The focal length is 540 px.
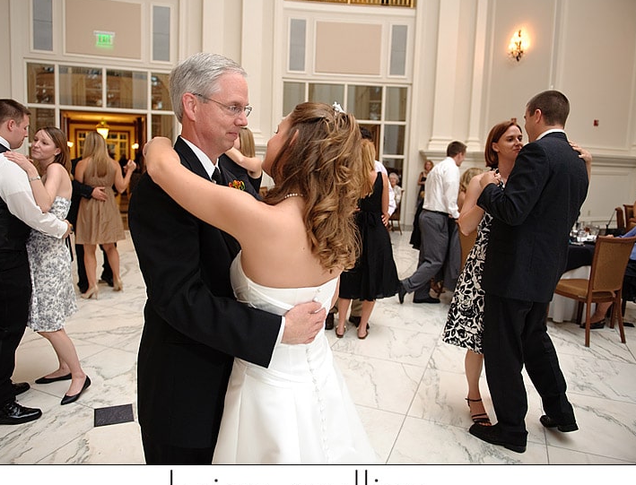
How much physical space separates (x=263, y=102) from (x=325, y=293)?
8.91 meters

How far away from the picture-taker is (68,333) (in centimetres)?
386

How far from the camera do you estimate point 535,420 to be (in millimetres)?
2838

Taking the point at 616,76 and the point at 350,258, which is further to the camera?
the point at 616,76

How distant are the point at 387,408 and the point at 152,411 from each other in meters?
1.76

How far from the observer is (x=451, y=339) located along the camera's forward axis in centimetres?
279

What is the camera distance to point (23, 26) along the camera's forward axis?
28.2 ft

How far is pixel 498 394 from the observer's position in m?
2.53

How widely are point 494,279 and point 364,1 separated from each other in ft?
28.6

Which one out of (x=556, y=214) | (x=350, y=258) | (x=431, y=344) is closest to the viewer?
(x=350, y=258)

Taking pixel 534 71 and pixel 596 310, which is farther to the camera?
pixel 534 71

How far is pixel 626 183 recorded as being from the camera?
8.43m

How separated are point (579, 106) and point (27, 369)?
804cm

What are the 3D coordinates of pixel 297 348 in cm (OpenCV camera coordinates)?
(-5, 26, 133)

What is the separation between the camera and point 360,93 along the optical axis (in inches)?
407

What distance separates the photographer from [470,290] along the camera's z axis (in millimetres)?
2726

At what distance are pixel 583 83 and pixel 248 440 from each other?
8455 mm

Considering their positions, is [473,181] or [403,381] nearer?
[473,181]

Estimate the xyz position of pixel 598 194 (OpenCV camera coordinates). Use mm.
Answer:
(4287, -736, 8412)

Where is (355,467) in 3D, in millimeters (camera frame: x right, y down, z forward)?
(101, 606, 1434)

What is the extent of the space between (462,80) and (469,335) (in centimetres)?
828

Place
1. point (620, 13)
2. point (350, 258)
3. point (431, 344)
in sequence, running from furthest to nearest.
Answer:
point (620, 13) > point (431, 344) > point (350, 258)

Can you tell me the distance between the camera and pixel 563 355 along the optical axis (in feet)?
12.7
